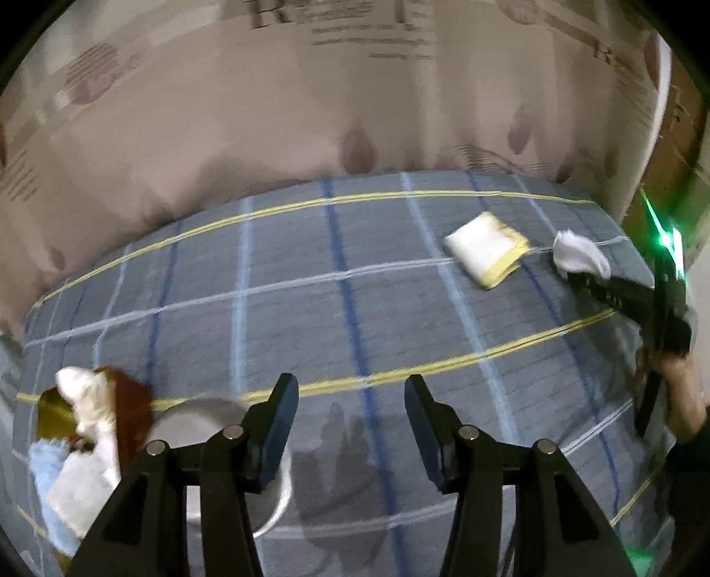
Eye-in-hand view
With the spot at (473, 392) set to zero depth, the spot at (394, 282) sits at 63 mm.
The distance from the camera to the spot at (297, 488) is 158 mm.
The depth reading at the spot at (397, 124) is 274 mm.
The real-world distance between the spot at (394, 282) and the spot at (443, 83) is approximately 258 mm.
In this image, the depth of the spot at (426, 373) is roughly 204 mm.
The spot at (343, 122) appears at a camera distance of 268 mm.
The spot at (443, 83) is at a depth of 234 mm.
